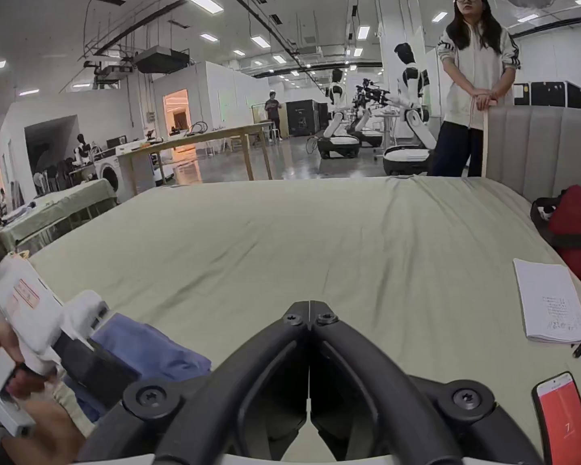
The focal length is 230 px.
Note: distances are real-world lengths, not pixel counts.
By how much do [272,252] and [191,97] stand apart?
24.944ft

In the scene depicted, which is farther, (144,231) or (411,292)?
(144,231)

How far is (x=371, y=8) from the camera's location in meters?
3.872

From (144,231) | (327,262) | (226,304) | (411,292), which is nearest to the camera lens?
(411,292)

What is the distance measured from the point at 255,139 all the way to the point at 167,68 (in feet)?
12.608

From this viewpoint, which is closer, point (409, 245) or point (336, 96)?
point (409, 245)

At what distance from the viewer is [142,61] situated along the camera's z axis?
173.41 inches

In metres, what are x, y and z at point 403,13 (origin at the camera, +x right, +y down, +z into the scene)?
(2.662, -5.266, 3.285)

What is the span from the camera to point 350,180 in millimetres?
978

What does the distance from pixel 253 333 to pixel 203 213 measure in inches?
23.84

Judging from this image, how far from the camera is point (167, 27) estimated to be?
14.487ft

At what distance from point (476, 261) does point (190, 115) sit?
7.874m

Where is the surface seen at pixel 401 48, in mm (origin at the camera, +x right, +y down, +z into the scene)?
(1150, -1934, 1695)

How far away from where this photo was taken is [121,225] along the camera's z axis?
83.2 centimetres

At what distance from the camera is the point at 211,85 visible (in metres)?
5.840

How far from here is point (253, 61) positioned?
6.436 metres

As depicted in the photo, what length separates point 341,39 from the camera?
5.710m

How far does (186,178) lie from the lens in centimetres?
410.9

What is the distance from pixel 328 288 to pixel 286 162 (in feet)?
12.551

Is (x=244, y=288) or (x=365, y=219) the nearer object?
(x=244, y=288)

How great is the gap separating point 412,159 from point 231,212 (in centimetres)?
205.1

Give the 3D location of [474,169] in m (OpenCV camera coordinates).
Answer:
(0.974, -0.309, 0.914)

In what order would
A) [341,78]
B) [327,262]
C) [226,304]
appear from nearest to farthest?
[226,304] → [327,262] → [341,78]
